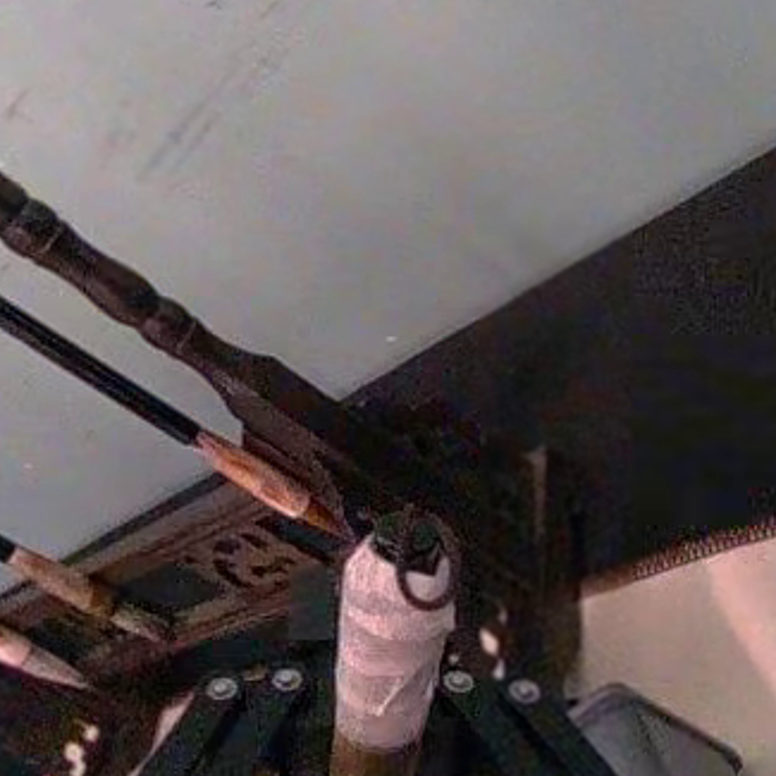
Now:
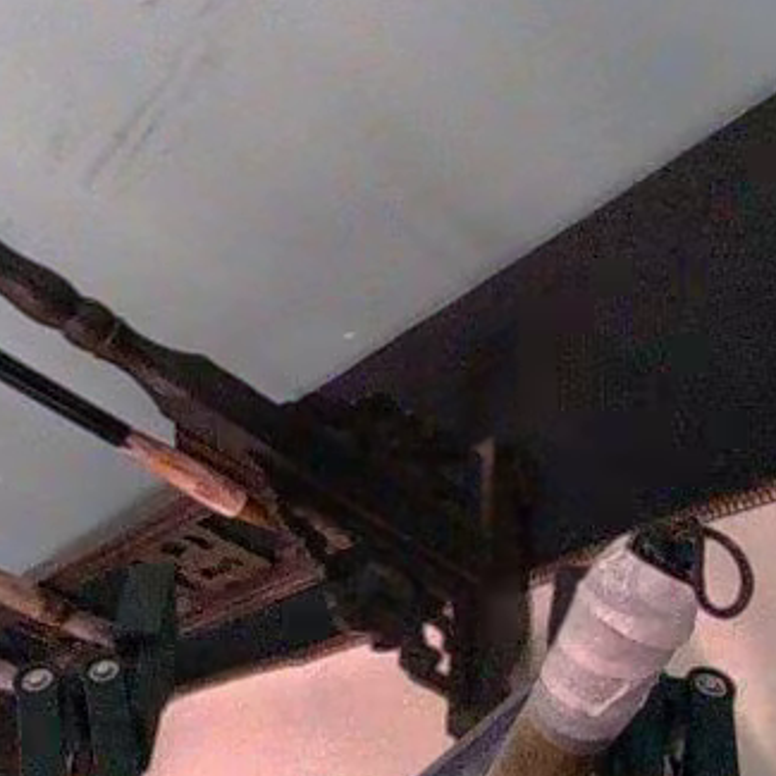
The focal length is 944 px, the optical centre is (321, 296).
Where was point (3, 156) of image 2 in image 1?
[57, 151]
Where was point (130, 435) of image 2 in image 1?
[199, 434]
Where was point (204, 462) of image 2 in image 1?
[269, 462]
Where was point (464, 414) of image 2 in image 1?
[510, 421]
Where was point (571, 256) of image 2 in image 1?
[623, 268]
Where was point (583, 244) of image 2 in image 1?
[635, 256]
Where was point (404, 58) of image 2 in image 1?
[464, 66]
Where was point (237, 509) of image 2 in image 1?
[300, 510]
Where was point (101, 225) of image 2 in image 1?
[150, 222]
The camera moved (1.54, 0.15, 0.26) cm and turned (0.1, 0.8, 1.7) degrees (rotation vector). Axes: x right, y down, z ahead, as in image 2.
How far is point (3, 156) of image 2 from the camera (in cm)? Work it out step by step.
In image 1: (57, 151)
Lens distortion: small
Without the rotation = (57, 151) rotated by (-0.1, -0.8, -1.7) degrees = (39, 160)
Disparity in x = 39 - 3 = 36 px
Pixels from centre = 39 - 321 = -282 px
Depth = (focal length * move right - pixels from centre * move ahead) / disparity = (944 * 1.54 - (-282) * 0.26) / 36 = (1453.76 - (-73.32)) / 36 = 1527.08 / 36 = 42.4 cm
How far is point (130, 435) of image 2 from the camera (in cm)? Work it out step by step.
In image 1: (199, 434)
Lens distortion: small
Without the rotation = (199, 434) rotated by (-0.1, -0.8, -1.7) degrees = (190, 440)
Disparity in x = 190 - 130 = 60 px
Pixels from centre = 190 - 321 = -131 px
Depth = (focal length * move right - pixels from centre * move ahead) / disparity = (944 * 1.54 - (-131) * 0.26) / 60 = (1453.76 - (-34.06)) / 60 = 1487.82 / 60 = 24.8 cm
